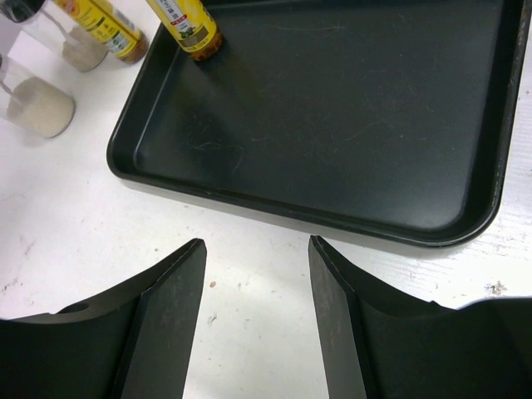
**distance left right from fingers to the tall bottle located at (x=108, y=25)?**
left 6.6 inches

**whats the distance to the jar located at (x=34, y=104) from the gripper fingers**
14.7 inches

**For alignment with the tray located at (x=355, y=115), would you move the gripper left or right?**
right

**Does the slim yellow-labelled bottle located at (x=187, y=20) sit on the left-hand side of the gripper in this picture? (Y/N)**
Y

